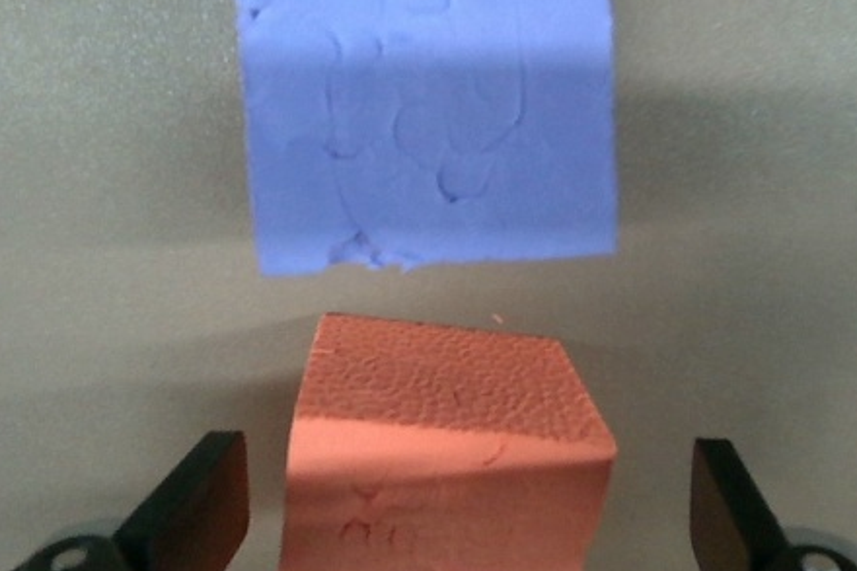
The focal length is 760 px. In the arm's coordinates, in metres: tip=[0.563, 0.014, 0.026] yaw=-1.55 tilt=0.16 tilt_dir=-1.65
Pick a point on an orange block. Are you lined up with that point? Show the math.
Orange block: at (447, 499)
Going straight down, the gripper lands at: (471, 481)
Offset right in the image ≈ -0.007 m
Offset up in the image ≈ 0.011 m (measured parallel to the ground, though from here the point appears below the landing spot)
Image right, in the arm's axes = (cos(yaw), sin(yaw)) = (cos(-1.55), sin(-1.55)) = (0.021, -1.000)
Image up, in the arm's axes = (-sin(yaw), cos(yaw)) = (1.000, 0.021)
Move = offset right × image right + offset up × image up = -0.007 × (0.021, -1.000) + 0.011 × (1.000, 0.021) = (0.011, 0.007) m
Goal = tip + move = (0.563, 0.014) + (0.011, 0.007) = (0.574, 0.021) m
Distance to move = √(0.011² + 0.007²) = 0.013 m
Lined up (within 0.02 m)? 0.013 < 0.02, so yes
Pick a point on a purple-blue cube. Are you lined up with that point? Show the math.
Purple-blue cube: at (425, 92)
Going straight down, the gripper lands at: (471, 481)
Offset right in the image ≈ -0.008 m
Offset up in the image ≈ 0.083 m
Image right, in the arm's axes = (cos(yaw), sin(yaw)) = (cos(-1.55), sin(-1.55)) = (0.021, -1.000)
Image up, in the arm's axes = (-sin(yaw), cos(yaw)) = (1.000, 0.021)
Move = offset right × image right + offset up × image up = -0.008 × (0.021, -1.000) + 0.083 × (1.000, 0.021) = (0.083, 0.010) m
Goal = tip + move = (0.563, 0.014) + (0.083, 0.010) = (0.646, 0.024) m
Distance to move = √(0.083² + 0.010²) = 0.084 m
Lined up (within 0.02 m)? 0.084 ≥ 0.02, so no
